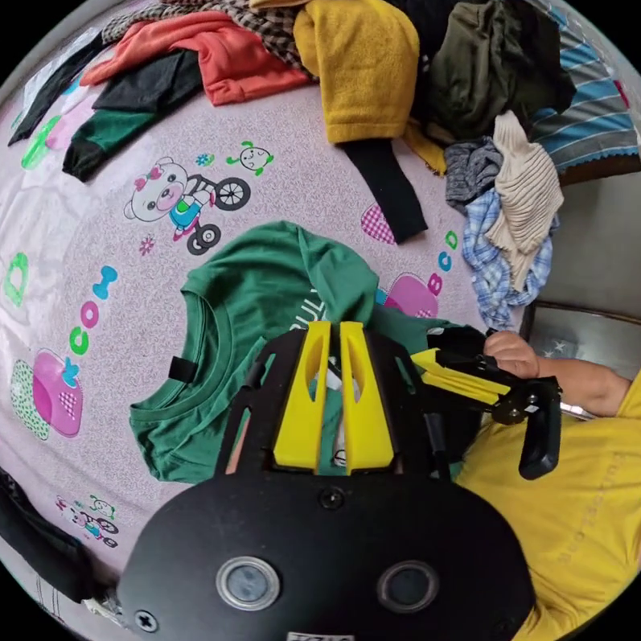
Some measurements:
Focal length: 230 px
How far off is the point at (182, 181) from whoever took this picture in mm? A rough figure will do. The point at (182, 181) sits about 235 millimeters away.
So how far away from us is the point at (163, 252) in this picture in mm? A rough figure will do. The camera is 236 millimeters from the point at (163, 252).
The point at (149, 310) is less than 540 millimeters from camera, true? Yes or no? Yes.
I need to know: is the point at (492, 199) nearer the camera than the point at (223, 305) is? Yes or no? No.
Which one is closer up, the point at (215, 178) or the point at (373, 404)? The point at (373, 404) is nearer the lens.
